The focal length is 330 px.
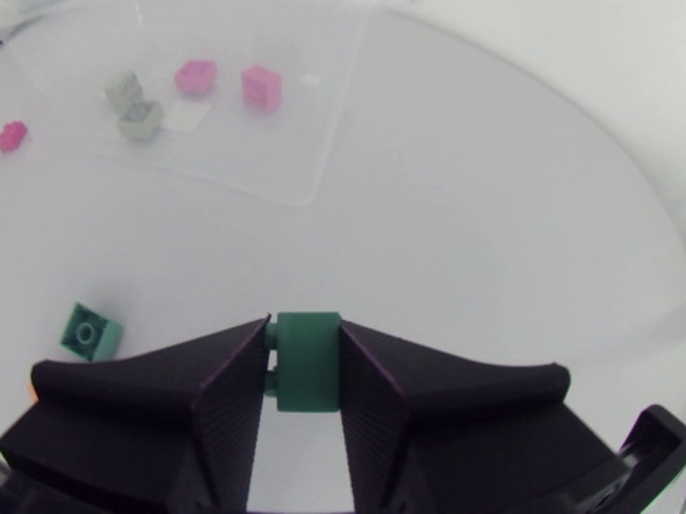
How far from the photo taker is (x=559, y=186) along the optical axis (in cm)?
29.6

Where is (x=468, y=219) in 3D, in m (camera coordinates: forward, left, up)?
(0.251, -0.103, 0.030)

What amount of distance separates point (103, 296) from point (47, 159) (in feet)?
0.596

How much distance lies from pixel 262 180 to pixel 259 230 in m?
0.043

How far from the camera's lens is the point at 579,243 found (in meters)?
0.268

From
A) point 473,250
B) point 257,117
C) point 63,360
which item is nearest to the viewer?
point 63,360

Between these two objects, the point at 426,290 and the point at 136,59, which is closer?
the point at 426,290

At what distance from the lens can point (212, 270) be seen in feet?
0.656

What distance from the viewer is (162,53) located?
296mm

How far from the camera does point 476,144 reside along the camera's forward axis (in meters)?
0.294

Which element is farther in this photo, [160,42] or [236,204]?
[160,42]

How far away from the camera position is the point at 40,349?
0.491 feet

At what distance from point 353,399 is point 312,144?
225mm

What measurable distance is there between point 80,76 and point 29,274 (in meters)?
0.284

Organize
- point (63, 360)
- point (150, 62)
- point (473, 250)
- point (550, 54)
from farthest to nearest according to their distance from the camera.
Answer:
point (550, 54), point (150, 62), point (473, 250), point (63, 360)

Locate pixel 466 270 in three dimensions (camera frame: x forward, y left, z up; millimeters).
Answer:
(231, -93, -11)

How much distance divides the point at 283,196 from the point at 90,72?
1.105 ft

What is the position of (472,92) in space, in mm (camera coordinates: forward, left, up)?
(338, -163, 197)

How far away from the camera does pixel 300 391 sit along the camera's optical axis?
0.090 meters

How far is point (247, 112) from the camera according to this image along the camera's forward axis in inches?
10.38

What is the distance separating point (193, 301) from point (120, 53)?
0.371m

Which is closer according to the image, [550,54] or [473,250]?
[473,250]

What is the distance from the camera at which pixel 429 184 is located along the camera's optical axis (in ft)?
0.851
